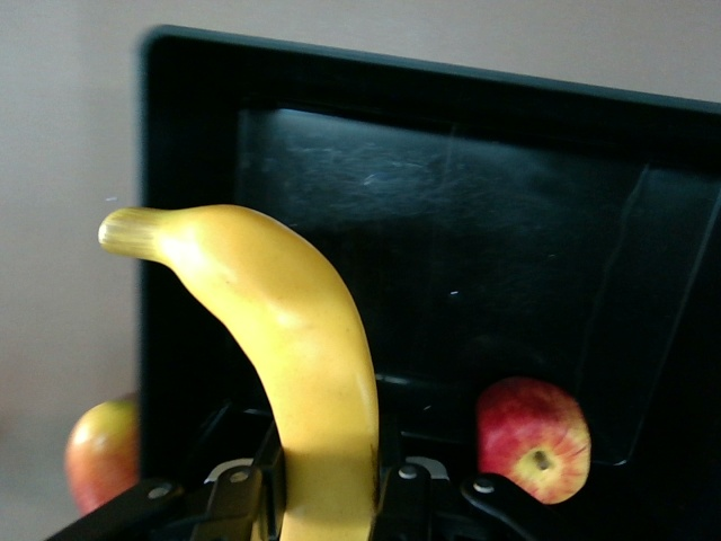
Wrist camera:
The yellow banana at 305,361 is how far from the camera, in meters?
0.13 m

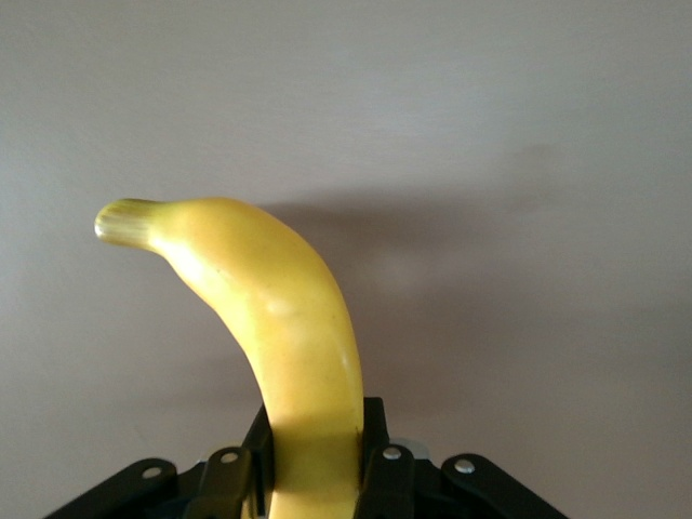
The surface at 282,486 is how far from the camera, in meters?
0.13 m

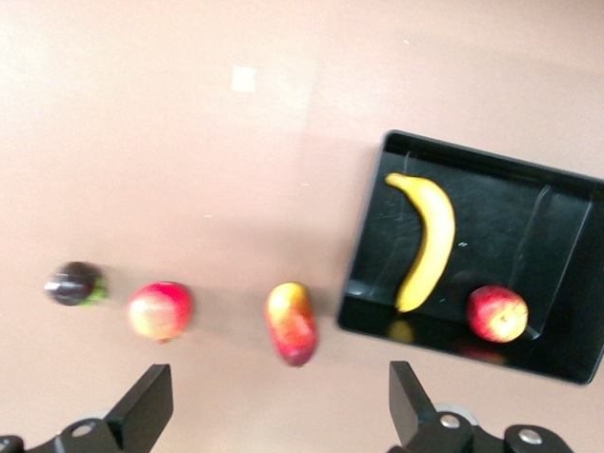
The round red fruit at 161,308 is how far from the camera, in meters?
0.50 m

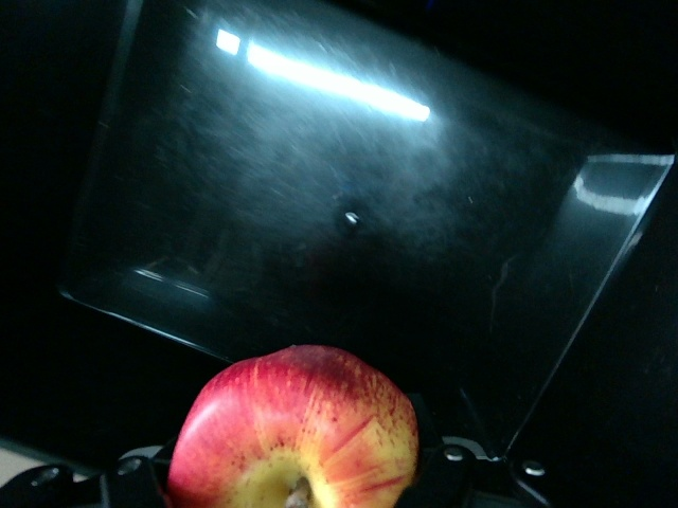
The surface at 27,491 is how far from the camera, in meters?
0.10 m

